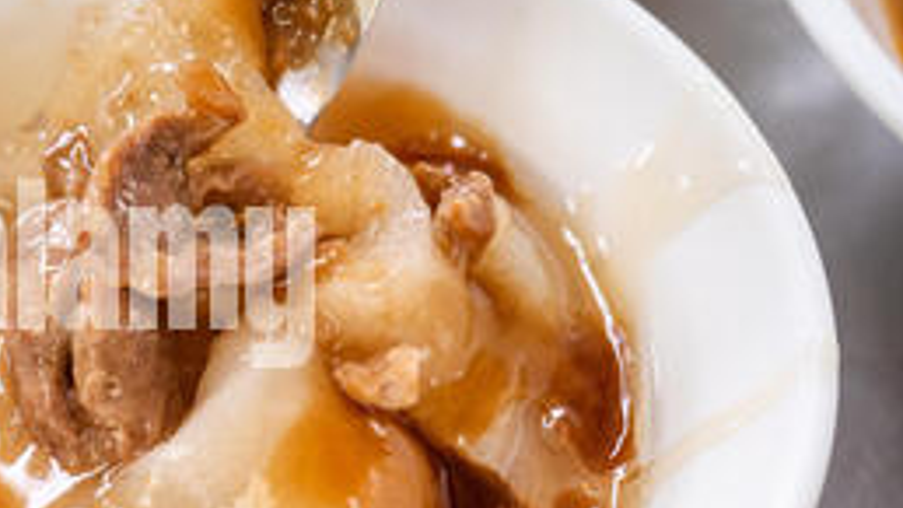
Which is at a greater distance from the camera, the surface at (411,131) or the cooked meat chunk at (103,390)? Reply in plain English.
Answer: The surface at (411,131), it's more distant.
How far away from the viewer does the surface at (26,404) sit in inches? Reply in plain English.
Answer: Maybe 10.0 inches.
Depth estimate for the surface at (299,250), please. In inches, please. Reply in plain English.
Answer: 9.9 inches or so.
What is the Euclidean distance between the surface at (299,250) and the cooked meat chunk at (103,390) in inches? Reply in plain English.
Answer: Roughly 1.0 inches in a straight line.
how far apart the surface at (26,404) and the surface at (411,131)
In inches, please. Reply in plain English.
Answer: 2.4 inches or so.
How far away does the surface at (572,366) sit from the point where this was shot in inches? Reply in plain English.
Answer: Around 10.4 inches.
